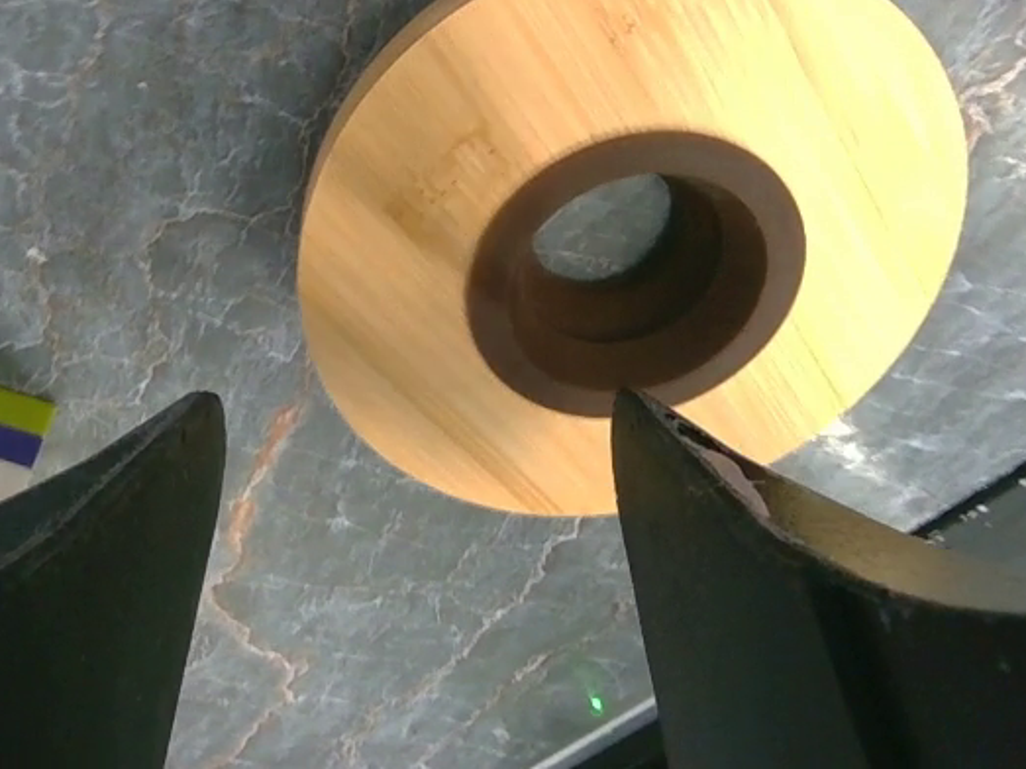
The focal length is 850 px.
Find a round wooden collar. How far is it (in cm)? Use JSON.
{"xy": [669, 51], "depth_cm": 12.9}
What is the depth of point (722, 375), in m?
0.17
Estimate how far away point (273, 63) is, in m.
0.15
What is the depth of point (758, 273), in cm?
15.4
